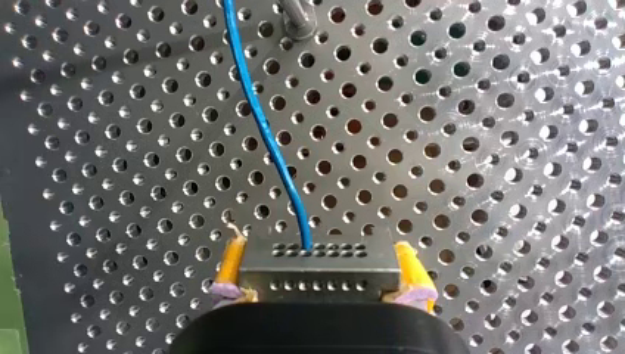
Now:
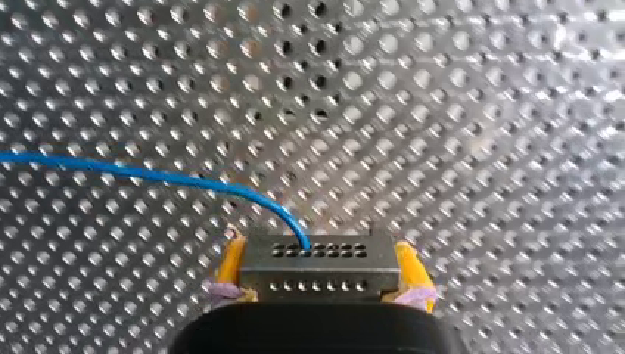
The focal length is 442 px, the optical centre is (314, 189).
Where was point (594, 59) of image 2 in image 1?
out of view
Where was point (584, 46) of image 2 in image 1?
out of view
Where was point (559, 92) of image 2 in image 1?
out of view
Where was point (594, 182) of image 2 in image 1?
out of view
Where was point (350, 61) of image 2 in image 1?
out of view
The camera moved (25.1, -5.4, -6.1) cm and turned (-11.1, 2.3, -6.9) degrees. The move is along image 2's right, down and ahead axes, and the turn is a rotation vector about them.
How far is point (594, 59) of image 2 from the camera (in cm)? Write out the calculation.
Match in image 1: out of view, so can't triangulate
Depth ≈ 23.5 cm
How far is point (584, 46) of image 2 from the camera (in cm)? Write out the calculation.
Match in image 1: out of view, so can't triangulate
Depth ≈ 23.4 cm
